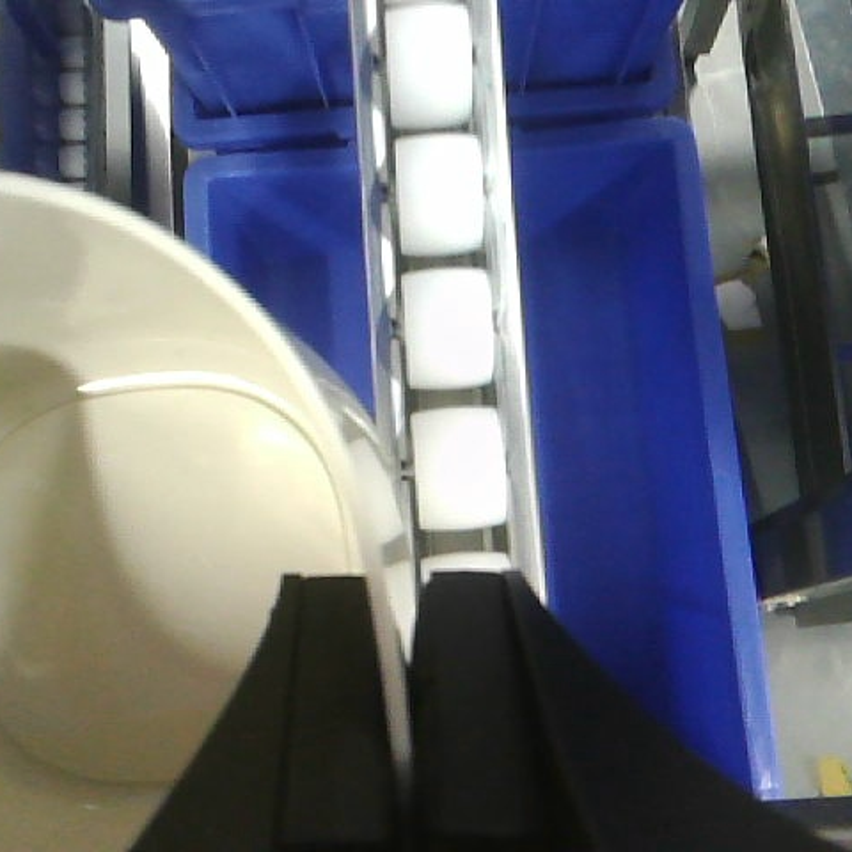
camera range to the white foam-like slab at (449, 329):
21 centimeters
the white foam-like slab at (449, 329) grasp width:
2 centimeters
